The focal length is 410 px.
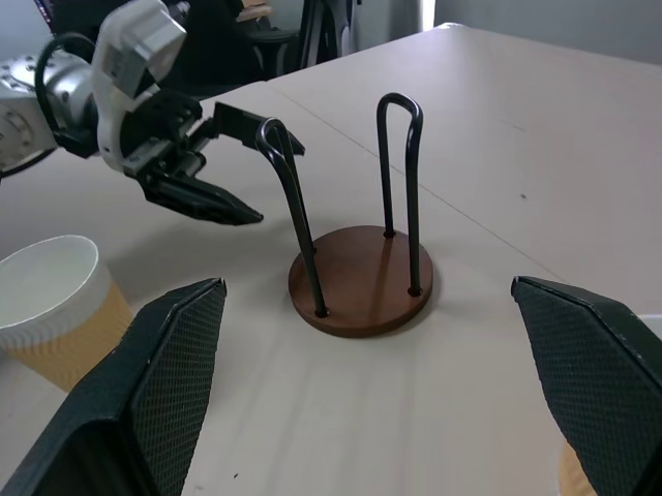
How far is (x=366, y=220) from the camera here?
1.188ft

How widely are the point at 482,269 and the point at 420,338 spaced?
0.08m

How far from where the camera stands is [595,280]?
275 millimetres

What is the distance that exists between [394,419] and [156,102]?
0.821ft

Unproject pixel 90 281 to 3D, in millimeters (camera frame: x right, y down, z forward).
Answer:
(-125, 18, 215)

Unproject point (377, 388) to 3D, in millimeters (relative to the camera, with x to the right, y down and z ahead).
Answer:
(30, 83, 239)

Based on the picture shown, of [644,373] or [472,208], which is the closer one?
[644,373]

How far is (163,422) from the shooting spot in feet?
0.22

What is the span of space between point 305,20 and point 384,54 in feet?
2.05

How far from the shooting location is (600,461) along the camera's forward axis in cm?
7.0

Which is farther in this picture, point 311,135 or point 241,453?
point 311,135

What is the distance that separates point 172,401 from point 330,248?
0.26m

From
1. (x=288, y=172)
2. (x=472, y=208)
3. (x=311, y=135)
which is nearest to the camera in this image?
(x=288, y=172)

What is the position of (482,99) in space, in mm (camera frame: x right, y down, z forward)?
(199, -189, 517)

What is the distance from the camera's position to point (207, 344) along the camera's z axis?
0.291 ft

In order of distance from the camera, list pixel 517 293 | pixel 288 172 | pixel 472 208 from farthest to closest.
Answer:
pixel 472 208
pixel 288 172
pixel 517 293

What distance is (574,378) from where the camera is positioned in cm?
7.7

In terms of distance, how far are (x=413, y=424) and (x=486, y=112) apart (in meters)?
0.40

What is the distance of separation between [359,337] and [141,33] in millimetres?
219

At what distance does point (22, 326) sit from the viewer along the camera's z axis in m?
0.20

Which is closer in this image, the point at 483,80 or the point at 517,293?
the point at 517,293

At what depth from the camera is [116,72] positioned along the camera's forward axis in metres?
0.23

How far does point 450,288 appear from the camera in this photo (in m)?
0.29
